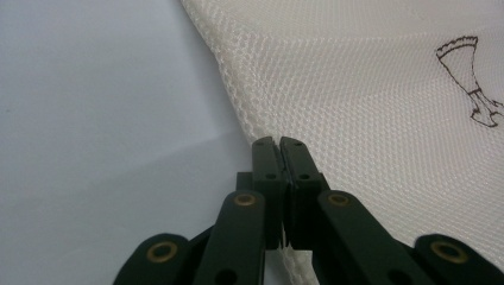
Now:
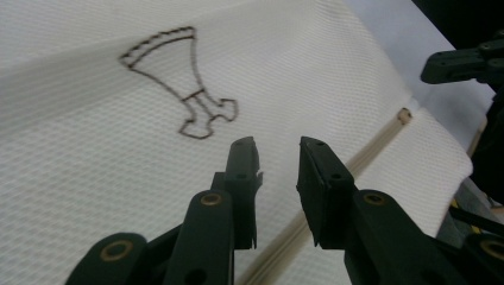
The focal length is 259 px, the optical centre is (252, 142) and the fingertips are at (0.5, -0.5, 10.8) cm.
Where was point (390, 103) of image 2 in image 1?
out of view
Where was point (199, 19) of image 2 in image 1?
[482, 31]
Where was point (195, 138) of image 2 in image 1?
[485, 125]
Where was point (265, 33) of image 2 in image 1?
out of view
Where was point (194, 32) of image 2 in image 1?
[476, 42]
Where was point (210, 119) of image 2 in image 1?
[491, 114]
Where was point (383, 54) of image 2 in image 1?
out of view
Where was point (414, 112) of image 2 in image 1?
out of view
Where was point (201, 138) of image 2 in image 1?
[490, 126]
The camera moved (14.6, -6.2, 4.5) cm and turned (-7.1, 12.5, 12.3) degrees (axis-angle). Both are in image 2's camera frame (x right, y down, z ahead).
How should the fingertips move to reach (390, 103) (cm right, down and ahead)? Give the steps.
Same point in image 1: out of view, so can't triangulate
Depth ≈ 23.8 cm
Right of the camera ≈ 12.8 cm
Down from the camera ≈ -3.7 cm
From the fingertips = (right, down, depth) − fingertips = (12.8, -3.7, 23.8) − (0.5, -0.5, 10.8) = (12.3, -3.2, 13.0) cm
Would closing now pinch that exact spot? no
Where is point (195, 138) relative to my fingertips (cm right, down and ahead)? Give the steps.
Same point in image 1: (485, 125)
Lens distortion: small
With the camera's turn undone = (485, 125) rotated by (7.1, -12.5, -12.3) degrees = (392, 59)
Shift in x = 392 − 195 = 197 px
Pixels from centre = 392 − 252 = 140 px
Depth = (focal length × move right − pixels from centre × move ahead) ÷ shift = (259 × 14.6 − 140 × 4.5) ÷ 197 = (3781.4 − 630) ÷ 197 = 3151.4 ÷ 197 = 16.0 cm
Right of the camera = (x − centre x) × depth ÷ focal length = (195 − 252) × 16.0 ÷ 259 = -3.5 cm
Down from the camera = (y − centre y) × depth ÷ focal length = (138 − 142) × 16.0 ÷ 259 = -0.2 cm
From the fingertips = (right, down, depth) − fingertips = (-3.5, -0.2, 16.0) − (0.5, -0.5, 10.8) = (-4.0, 0.3, 5.2) cm
Would closing now pinch that exact spot? no
